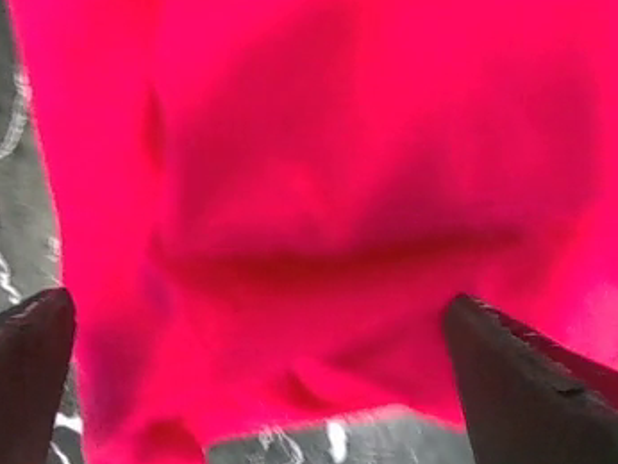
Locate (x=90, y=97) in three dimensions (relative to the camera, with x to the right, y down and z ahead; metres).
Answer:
(-0.051, -0.031, 0.158)

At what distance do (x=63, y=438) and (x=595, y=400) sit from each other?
0.158m

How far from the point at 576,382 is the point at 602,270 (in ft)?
0.204

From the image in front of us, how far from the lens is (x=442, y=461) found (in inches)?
7.98

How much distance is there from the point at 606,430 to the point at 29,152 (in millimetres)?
149

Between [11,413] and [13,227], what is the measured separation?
80 millimetres

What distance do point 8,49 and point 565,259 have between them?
0.466 feet

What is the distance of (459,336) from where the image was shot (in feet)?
0.473

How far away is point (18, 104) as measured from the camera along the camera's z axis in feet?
0.571

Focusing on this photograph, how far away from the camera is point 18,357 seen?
11.8cm

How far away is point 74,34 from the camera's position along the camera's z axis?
0.154 metres

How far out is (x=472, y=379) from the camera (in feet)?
0.451

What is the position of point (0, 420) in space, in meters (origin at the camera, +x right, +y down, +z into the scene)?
(-0.051, 0.031, 0.112)

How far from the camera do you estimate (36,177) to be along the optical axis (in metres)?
0.179

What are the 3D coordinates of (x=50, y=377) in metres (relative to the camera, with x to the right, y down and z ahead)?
(-0.050, 0.028, 0.133)

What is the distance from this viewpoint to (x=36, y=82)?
0.535 feet

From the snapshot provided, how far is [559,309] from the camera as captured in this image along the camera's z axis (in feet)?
0.513
